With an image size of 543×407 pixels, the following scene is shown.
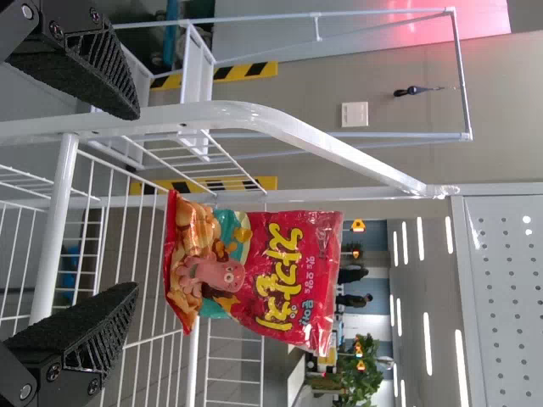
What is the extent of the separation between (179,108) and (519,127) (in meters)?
1.60

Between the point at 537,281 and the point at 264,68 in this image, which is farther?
the point at 264,68

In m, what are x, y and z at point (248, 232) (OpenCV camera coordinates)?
(-0.027, 0.039, 0.398)

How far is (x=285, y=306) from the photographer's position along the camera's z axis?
0.38 m

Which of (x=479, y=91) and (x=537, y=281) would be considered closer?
(x=537, y=281)

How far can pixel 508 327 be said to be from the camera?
1.245ft

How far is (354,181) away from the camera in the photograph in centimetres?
148.1

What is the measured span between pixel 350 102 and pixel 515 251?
1.27 metres

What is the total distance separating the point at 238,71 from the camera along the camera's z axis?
174.4cm

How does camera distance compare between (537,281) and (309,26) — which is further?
(309,26)

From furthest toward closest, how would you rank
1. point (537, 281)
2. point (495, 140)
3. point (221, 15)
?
point (221, 15), point (495, 140), point (537, 281)

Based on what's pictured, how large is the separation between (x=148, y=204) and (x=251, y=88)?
133.1 cm

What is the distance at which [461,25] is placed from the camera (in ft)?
5.08

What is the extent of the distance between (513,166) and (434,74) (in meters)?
0.52

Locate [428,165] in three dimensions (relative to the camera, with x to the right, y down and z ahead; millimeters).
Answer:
(675, -147, 1417)

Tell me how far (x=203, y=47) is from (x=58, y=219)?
1.46 m

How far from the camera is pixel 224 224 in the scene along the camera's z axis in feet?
1.34

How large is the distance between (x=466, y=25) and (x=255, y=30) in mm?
1030

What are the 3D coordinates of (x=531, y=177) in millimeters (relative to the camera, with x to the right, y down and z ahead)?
(1041, -90, 1317)

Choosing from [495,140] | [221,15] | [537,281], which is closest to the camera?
[537,281]

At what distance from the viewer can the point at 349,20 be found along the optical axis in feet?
5.55

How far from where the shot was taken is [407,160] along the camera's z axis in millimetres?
1442

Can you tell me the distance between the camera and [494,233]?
0.40m
